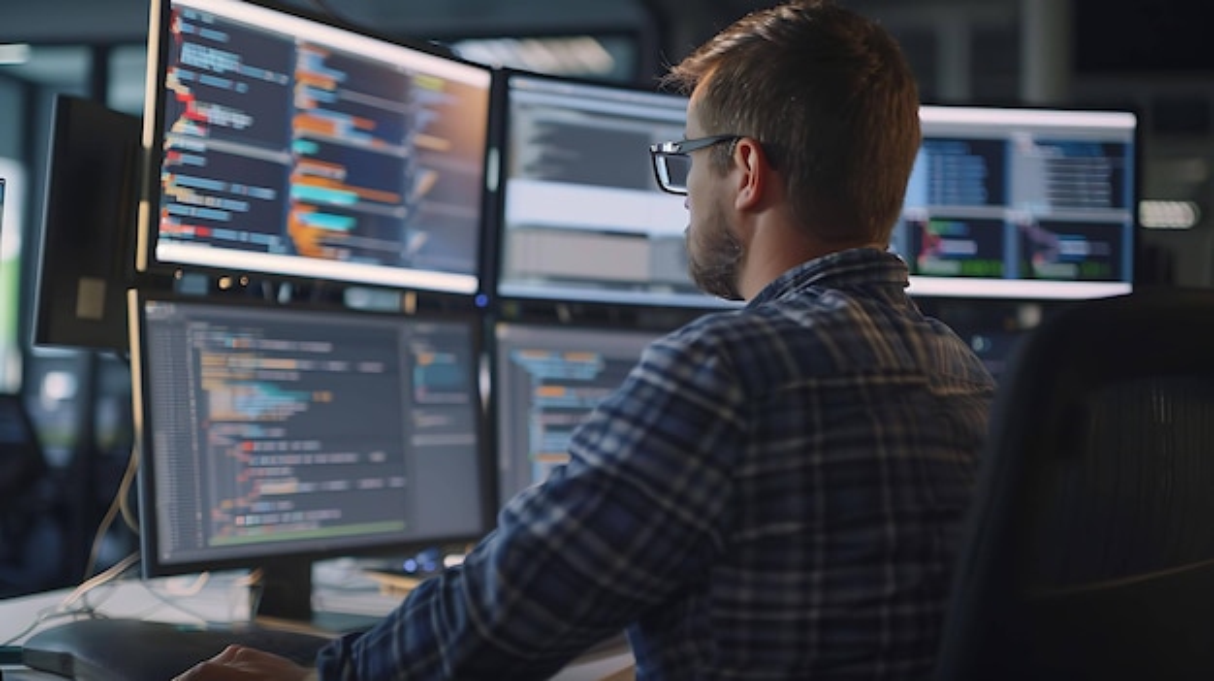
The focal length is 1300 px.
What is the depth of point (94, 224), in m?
1.576
